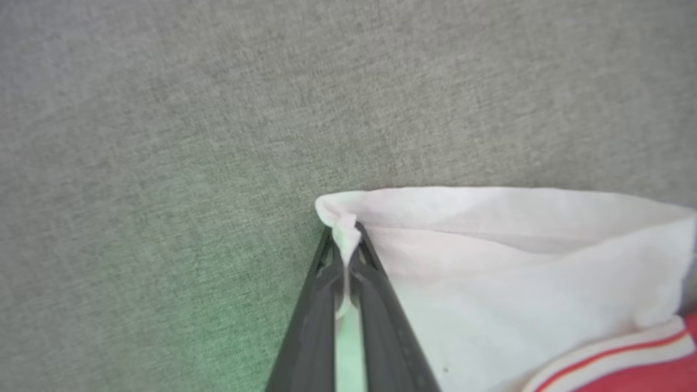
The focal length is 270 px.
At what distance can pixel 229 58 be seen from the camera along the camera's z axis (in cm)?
9.2

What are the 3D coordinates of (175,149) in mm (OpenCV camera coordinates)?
(-62, -13, 95)

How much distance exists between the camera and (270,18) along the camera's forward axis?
0.09 m

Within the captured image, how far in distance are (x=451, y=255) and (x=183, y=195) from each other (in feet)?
0.34

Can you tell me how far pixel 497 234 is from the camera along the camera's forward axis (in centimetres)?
10.4

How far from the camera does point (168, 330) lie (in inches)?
3.99

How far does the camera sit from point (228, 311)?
10.2cm

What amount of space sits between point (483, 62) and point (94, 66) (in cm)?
13.8

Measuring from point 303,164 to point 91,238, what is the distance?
0.276 feet

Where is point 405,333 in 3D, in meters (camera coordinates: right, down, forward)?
(0.013, 0.034, 0.060)

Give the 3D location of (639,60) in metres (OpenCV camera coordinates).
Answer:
(0.112, -0.048, 0.096)

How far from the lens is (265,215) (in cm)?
10.0

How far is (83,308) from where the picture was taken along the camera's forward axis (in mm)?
97

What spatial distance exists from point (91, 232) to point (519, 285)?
16.8 centimetres

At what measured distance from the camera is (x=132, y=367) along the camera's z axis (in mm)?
102

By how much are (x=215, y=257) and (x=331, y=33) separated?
0.302ft

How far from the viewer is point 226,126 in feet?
0.31

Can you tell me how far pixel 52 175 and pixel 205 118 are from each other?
60mm
